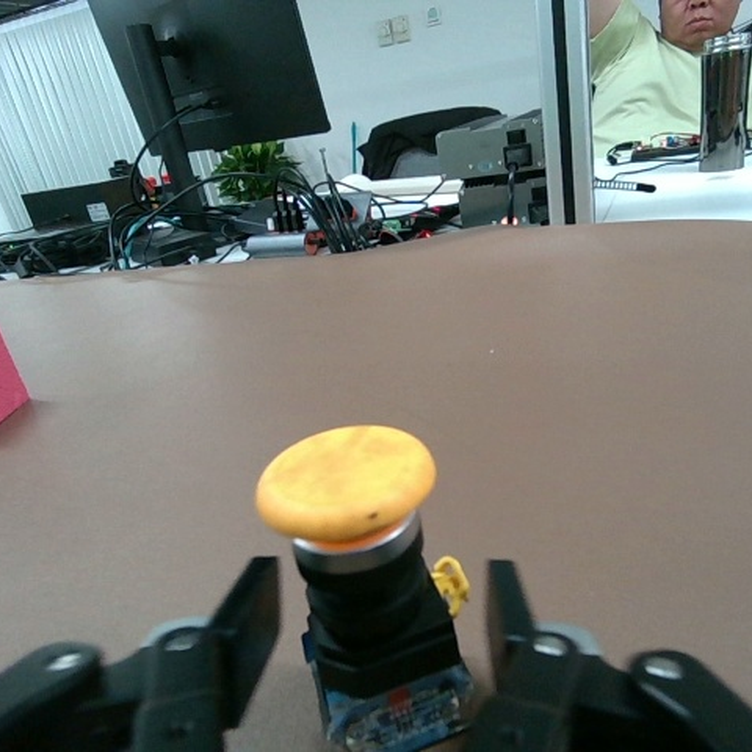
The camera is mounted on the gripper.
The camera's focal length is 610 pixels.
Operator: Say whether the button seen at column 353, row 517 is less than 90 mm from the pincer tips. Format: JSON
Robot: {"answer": true}
